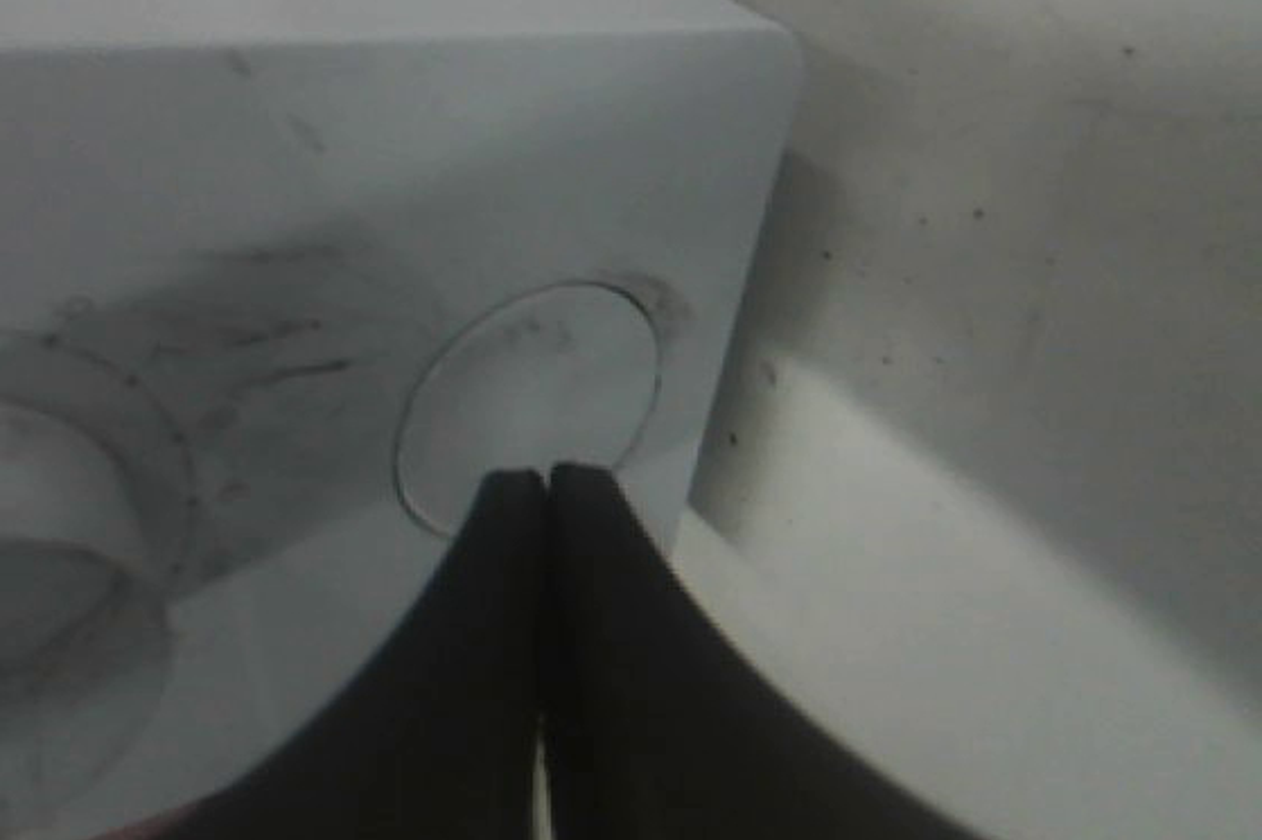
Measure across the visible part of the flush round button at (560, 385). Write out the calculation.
Real span ≈ 3.4 cm
Edges: (398, 450), (658, 346)
Span in the image = √((658 - 398)² + (450 - 346)²) = 280 px
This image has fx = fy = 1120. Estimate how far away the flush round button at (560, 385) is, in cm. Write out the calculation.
Distance = focal length × real span / span in the image = 1120 × 3.4 / 280 = 13.6 cm
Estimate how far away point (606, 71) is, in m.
0.111
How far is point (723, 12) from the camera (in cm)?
12.2
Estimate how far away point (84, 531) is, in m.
0.088
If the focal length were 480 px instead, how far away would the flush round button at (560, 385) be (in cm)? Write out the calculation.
Distance = focal length × real span / span in the image = 480 × 3.4 / 280 = 5.8 cm
